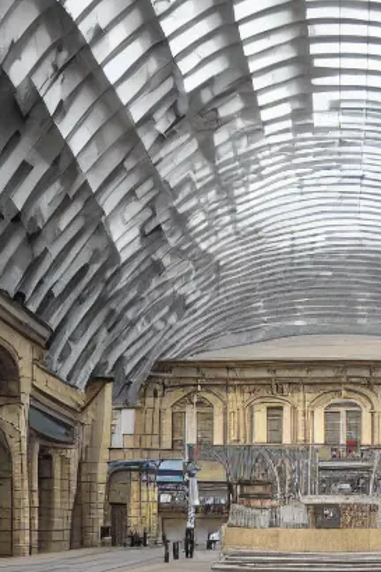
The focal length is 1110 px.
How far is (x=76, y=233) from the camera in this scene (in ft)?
125

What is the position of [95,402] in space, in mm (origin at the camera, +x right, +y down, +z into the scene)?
(-4690, 5755, 54832)

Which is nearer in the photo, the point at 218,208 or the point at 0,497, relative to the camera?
the point at 0,497

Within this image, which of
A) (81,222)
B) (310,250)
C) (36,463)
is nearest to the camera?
(81,222)

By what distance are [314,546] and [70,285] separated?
597 inches

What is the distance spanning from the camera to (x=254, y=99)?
39.0 meters

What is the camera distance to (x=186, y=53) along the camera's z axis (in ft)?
108

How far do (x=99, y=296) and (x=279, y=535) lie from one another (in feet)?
54.7

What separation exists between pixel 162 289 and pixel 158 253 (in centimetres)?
558

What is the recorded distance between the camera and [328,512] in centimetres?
5532

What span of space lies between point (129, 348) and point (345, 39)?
2521cm

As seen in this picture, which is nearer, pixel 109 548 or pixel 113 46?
pixel 113 46

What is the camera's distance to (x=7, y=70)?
26953 mm

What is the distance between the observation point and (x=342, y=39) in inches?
1410

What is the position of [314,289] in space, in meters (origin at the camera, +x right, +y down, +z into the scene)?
(7.63, 0.21, 68.22)

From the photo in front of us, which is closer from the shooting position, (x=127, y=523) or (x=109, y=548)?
(x=109, y=548)

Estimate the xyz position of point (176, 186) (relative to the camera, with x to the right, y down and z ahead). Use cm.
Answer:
(-51, -368, 4166)

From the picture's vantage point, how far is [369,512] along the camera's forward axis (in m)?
48.2

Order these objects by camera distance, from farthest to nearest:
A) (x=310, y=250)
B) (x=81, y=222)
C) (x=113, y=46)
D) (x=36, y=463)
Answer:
(x=310, y=250), (x=36, y=463), (x=81, y=222), (x=113, y=46)

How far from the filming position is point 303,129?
43.2 metres

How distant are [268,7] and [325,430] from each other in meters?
40.5

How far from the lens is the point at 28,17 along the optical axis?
26.2 meters

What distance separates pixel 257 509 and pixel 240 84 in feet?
81.8
